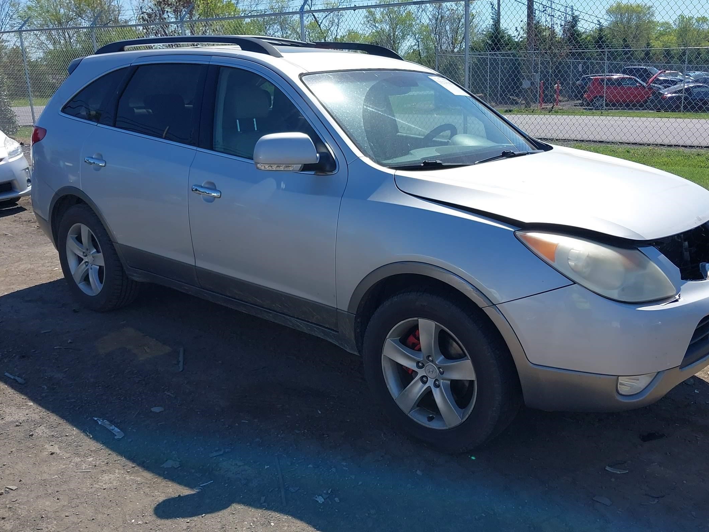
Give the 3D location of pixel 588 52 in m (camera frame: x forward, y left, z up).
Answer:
(11.76, -3.91, 3.56)

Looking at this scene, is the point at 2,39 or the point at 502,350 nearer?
the point at 502,350

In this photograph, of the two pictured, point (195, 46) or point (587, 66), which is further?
point (587, 66)

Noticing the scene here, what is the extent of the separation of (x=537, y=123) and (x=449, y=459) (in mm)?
13097

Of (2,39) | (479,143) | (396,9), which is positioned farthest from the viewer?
(2,39)

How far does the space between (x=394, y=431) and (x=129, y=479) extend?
1.32 meters

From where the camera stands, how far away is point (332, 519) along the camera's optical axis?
309cm

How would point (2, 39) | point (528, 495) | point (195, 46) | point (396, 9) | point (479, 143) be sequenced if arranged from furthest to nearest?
1. point (2, 39)
2. point (396, 9)
3. point (195, 46)
4. point (479, 143)
5. point (528, 495)

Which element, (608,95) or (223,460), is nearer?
(223,460)

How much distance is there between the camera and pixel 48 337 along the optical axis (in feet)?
16.9

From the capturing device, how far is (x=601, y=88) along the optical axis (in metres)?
13.7

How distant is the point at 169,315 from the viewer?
551 cm

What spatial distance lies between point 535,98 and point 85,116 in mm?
10757

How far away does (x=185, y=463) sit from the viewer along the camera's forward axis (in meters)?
3.54

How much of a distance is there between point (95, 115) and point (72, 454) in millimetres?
2625

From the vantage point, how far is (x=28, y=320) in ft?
18.0

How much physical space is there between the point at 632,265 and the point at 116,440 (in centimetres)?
271

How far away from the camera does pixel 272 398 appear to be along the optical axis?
418 centimetres

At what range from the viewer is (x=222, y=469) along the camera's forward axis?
3.47 meters

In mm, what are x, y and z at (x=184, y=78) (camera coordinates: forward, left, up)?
(4693, 1106, 1219)

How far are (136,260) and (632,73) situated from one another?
1035 cm

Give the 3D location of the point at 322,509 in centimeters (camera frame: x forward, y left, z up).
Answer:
(316, 14, -107)

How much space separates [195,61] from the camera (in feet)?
15.3
